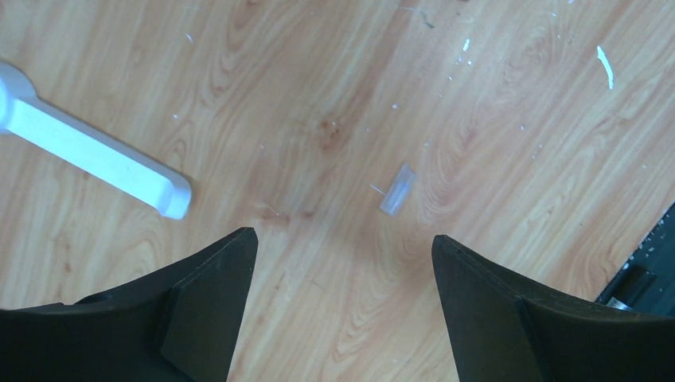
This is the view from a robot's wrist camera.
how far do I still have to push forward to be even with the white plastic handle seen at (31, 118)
13.8cm

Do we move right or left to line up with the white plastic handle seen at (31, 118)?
Left

